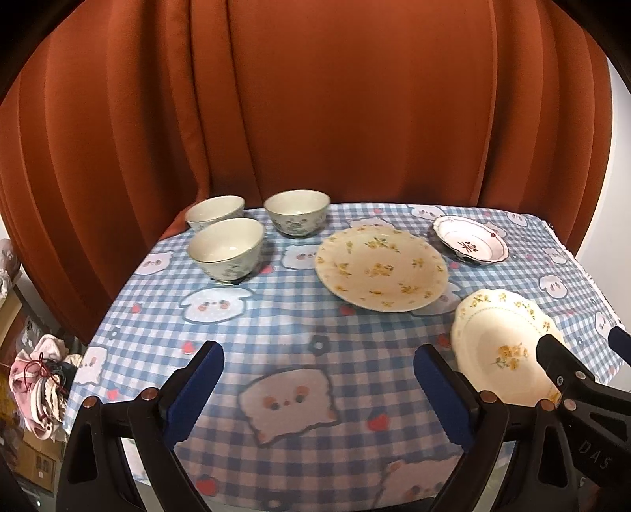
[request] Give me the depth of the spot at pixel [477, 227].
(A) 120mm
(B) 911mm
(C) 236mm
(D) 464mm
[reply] (D) 464mm
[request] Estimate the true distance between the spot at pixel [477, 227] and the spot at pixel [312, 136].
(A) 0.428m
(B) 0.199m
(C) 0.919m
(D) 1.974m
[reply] (A) 0.428m
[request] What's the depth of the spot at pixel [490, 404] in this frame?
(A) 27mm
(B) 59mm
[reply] (B) 59mm
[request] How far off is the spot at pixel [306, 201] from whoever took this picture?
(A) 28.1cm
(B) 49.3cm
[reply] (B) 49.3cm
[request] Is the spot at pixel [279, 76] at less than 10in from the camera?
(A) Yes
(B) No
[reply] (B) No
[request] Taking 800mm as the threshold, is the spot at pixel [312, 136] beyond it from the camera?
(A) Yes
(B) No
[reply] (B) No
